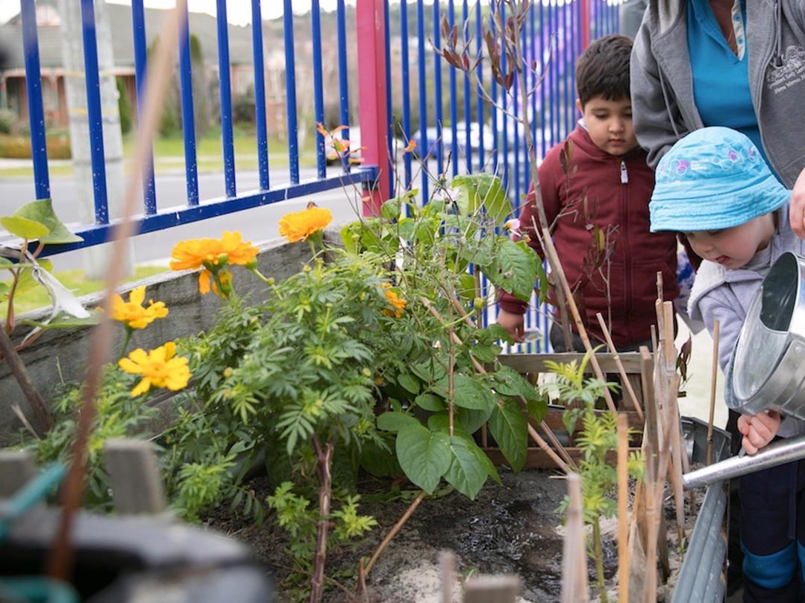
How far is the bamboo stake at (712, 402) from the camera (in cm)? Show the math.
Edges: (715, 320), (709, 465)
Actual span ≈ 26.3 cm
Apparent span = √((715 - 709)² + (465 - 320)²) = 145 px
Focal length ≈ 800 px
Distance = focal length · actual span / apparent span = 800 · 26.3 / 145 = 145.1 cm
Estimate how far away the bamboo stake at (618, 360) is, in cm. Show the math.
Edges: (597, 313), (642, 420)
Actual span ≈ 20.8 cm
Apparent span = √((642 - 597)² + (420 - 313)²) = 116 px
Distance = focal length · actual span / apparent span = 800 · 20.8 / 116 = 143.4 cm
